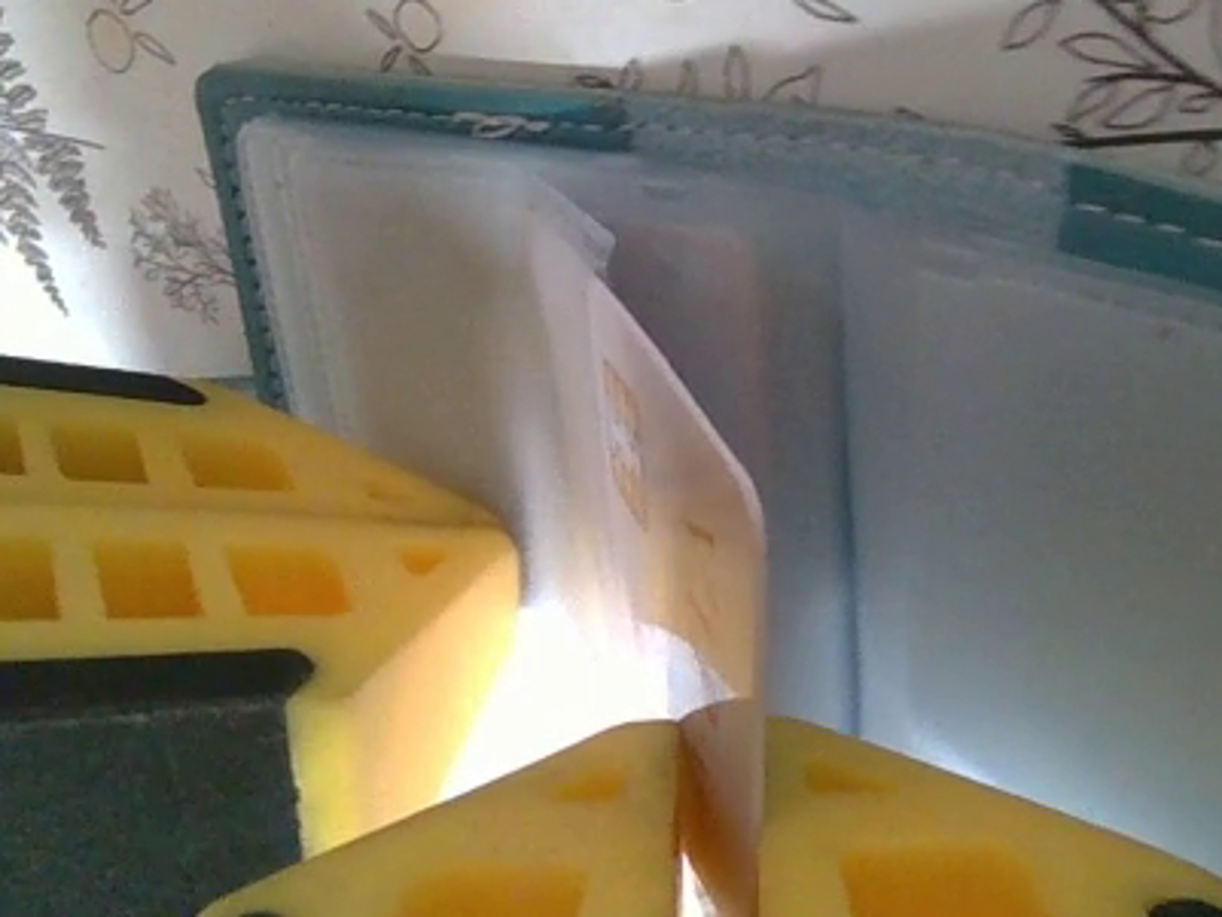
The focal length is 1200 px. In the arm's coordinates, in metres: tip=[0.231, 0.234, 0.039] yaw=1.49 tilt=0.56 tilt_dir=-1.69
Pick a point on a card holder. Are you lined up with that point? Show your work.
Card holder: at (1202, 519)
Spot straight below the gripper: (834, 625)
Offset right in the image ≈ 0.029 m
Offset up in the image ≈ 0.019 m
Image right, in the arm's axes = (cos(yaw), sin(yaw)) = (cos(1.49), sin(1.49)) = (0.081, 0.997)
Image up, in the arm's axes = (-sin(yaw), cos(yaw)) = (-0.997, 0.081)
Move = offset right × image right + offset up × image up = 0.029 × (0.081, 0.997) + 0.019 × (-0.997, 0.081) = (-0.017, 0.030) m
Goal = tip + move = (0.231, 0.234) + (-0.017, 0.030) = (0.214, 0.264) m
Length of the move = √((-0.017)² + 0.030²) = 0.034 m
Lined up (within 0.02 m)? 0.034 ≥ 0.02, so no
